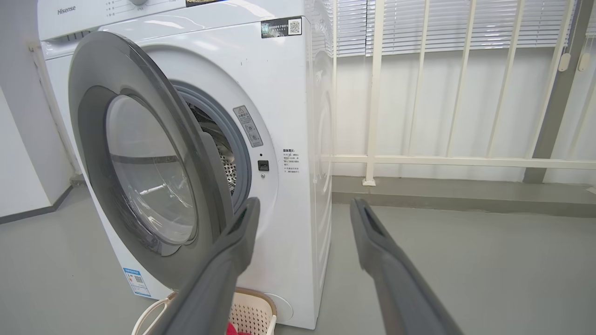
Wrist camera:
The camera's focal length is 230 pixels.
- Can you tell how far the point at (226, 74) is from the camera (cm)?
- Its depth is about 41cm.
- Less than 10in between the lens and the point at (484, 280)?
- No
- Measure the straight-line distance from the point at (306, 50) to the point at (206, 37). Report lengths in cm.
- Looks like 17cm.
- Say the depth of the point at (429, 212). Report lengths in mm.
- Approximately 1107mm.
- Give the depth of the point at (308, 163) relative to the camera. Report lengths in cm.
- I'd estimate 42cm.
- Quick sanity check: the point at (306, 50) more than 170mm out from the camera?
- Yes
